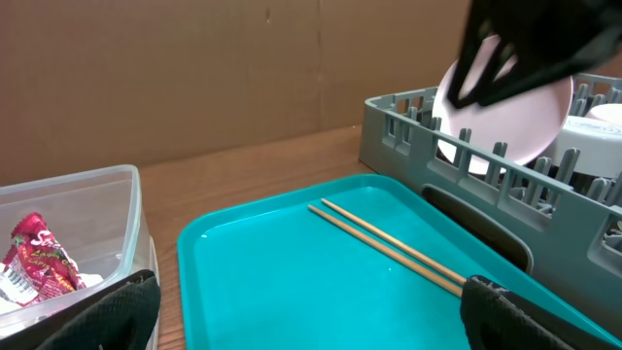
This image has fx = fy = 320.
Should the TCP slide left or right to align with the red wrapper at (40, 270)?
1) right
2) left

2) left

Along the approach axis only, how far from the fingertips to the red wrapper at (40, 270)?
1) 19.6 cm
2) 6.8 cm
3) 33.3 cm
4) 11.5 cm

4) 11.5 cm

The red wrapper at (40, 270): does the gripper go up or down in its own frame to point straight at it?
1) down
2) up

1) down

